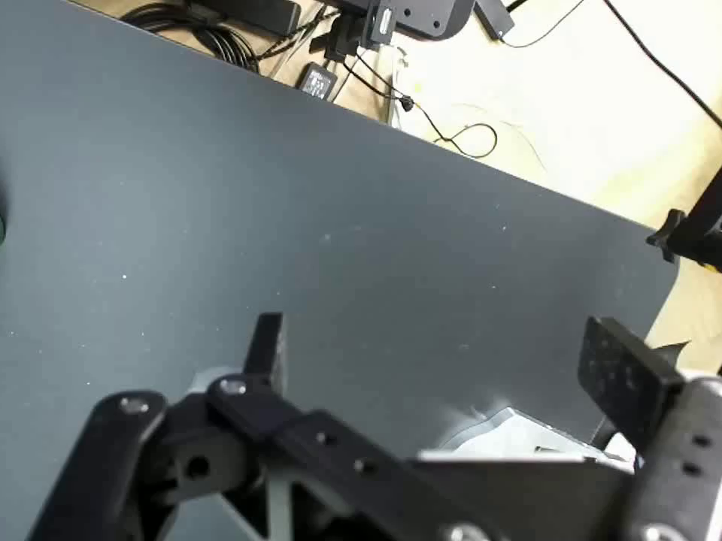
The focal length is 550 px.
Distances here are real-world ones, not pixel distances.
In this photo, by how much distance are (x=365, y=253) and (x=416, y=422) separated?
0.725 ft

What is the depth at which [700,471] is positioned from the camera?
0.087 meters

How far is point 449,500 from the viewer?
7.6 centimetres

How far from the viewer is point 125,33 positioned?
44.1cm

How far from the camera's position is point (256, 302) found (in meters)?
0.546

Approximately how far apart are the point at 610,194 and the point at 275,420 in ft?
4.798

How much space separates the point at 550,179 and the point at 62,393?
115.1cm

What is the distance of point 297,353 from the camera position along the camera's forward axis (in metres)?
0.576

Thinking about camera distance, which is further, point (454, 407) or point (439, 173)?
point (454, 407)

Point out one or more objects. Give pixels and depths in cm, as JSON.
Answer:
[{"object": "floor", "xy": [572, 143], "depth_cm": 133.7}]

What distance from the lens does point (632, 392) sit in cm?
13.7

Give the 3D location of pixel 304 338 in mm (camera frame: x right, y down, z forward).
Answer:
(-59, 71, 574)

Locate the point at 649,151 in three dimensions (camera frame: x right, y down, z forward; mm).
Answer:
(712, -296, 1408)

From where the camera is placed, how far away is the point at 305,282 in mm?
555

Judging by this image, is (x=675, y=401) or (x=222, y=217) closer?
(x=675, y=401)

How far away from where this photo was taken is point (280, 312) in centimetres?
55.7

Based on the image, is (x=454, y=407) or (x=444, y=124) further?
(x=444, y=124)

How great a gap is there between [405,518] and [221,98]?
46.3 centimetres
